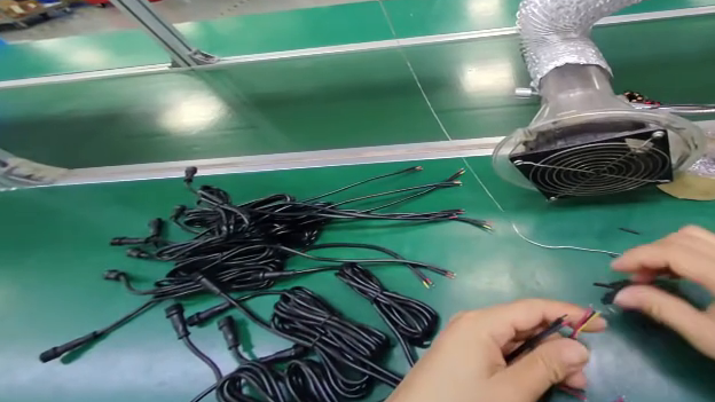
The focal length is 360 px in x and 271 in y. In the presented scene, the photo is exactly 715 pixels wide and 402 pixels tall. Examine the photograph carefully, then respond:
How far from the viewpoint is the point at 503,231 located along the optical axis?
354 mm

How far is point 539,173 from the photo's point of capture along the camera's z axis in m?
0.285

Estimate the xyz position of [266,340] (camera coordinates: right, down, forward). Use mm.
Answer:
(-67, 153, 412)

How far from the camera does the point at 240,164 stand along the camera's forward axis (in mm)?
543

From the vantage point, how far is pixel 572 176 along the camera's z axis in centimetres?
27.9

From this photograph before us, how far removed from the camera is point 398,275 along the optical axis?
0.375 m

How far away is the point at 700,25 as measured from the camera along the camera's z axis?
2.226 ft

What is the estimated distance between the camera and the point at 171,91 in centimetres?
96.3

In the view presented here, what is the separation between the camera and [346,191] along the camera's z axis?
467 millimetres

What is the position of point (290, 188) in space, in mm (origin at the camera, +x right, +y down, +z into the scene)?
(-76, -25, 501)

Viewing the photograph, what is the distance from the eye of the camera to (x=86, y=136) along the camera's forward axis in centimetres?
90.6

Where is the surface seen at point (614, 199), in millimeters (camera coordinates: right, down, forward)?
(258, 8, 327)

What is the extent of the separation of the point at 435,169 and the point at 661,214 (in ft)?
0.850
